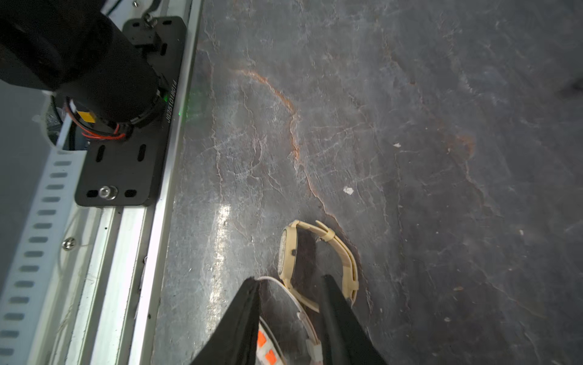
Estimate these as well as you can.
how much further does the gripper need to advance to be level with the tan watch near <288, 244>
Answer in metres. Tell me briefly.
Around 0.040m forward.
